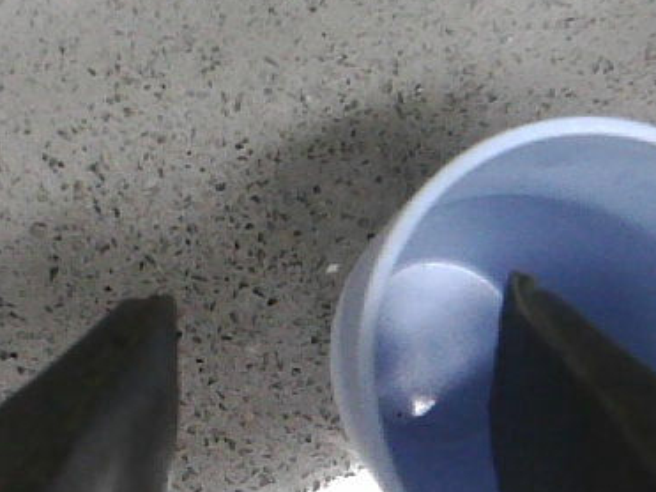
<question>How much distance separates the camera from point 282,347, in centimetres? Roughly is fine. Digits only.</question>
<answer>23</answer>
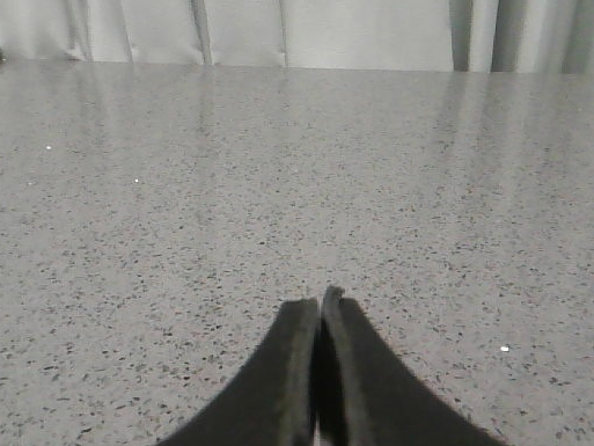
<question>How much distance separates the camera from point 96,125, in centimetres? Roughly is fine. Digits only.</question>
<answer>47</answer>
